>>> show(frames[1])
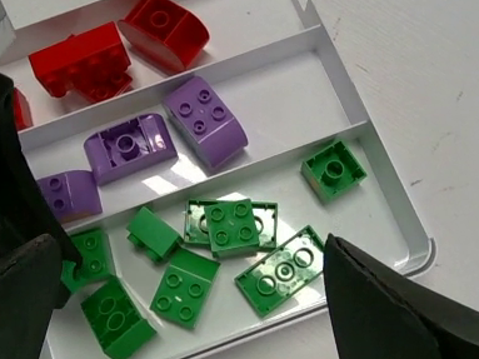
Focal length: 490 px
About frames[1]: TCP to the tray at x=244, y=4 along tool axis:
28.8cm
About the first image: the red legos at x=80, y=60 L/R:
Left
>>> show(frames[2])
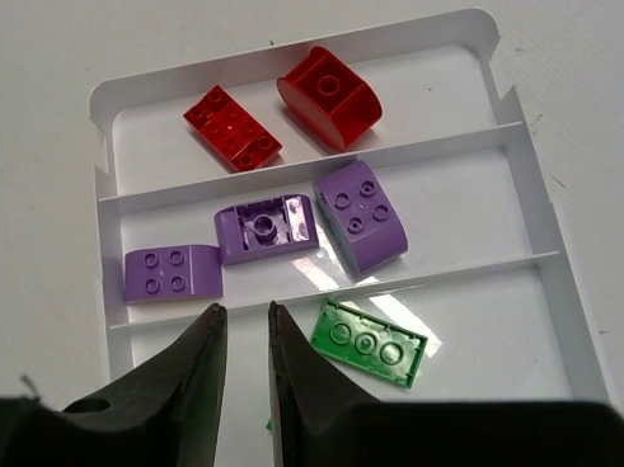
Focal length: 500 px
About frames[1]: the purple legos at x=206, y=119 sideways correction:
Right 0.2cm
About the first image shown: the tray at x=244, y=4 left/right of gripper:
Right
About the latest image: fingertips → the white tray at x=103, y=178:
21.4cm
